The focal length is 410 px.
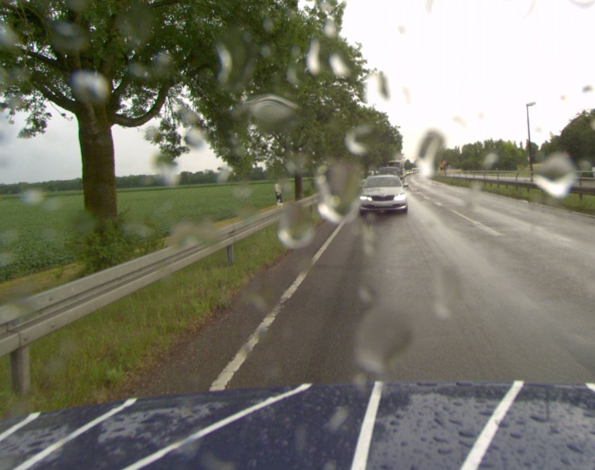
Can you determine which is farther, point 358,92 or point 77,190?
point 358,92

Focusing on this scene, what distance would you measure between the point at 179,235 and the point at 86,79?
522 inches

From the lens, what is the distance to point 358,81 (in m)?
24.2

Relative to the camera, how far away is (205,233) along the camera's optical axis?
21343 mm

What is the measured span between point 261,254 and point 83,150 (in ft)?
13.9

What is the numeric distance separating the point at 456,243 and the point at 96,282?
23.6 ft

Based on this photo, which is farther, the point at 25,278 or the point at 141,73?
the point at 25,278

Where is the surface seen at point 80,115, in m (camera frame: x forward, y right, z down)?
(8.81, -4.07, -2.38)

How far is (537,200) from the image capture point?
1685cm

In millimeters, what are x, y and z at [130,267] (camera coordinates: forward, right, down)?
(9396, -3204, 581)

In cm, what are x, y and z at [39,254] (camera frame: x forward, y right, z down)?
(1822, -939, 56)

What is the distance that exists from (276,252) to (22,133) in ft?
31.6

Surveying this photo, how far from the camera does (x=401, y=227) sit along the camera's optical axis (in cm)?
1167

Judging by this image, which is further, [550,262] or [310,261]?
[310,261]

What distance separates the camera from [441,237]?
9746mm

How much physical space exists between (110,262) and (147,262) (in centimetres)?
144

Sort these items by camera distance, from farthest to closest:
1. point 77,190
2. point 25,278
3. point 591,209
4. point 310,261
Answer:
point 25,278 > point 591,209 > point 77,190 > point 310,261

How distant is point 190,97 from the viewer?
1210cm

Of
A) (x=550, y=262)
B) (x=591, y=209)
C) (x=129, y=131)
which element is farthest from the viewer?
(x=591, y=209)

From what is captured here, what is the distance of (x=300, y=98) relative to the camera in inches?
485

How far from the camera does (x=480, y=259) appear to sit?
7.14 metres

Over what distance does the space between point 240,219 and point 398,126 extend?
45.0 metres

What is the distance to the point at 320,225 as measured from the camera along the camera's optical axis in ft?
41.8
